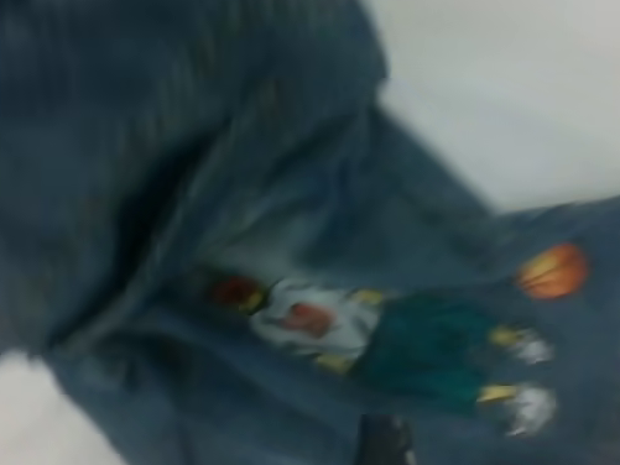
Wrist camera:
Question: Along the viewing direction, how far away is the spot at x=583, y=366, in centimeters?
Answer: 35.1 centimeters

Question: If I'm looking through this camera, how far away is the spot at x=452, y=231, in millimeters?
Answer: 372 millimeters

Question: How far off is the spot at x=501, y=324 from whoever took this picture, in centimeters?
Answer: 36.3 centimeters

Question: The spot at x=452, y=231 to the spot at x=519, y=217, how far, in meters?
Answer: 0.034 meters

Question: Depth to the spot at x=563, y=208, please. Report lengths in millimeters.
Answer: 370 millimeters

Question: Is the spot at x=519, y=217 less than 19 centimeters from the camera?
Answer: nope

